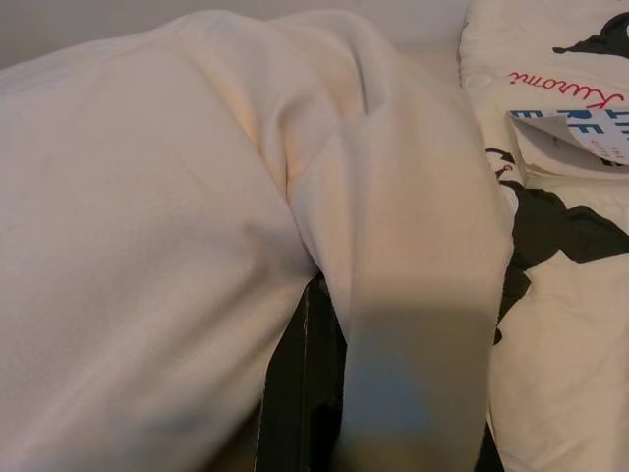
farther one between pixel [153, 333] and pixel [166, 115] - Pixel [166, 115]
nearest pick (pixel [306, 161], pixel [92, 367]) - Pixel [92, 367]
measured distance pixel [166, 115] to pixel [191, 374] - 7.7 cm
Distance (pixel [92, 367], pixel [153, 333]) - 1.3 cm
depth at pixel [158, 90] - 12.5 cm
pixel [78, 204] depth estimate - 9.5 cm
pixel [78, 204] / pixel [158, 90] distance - 4.9 cm
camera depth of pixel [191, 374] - 7.9 cm
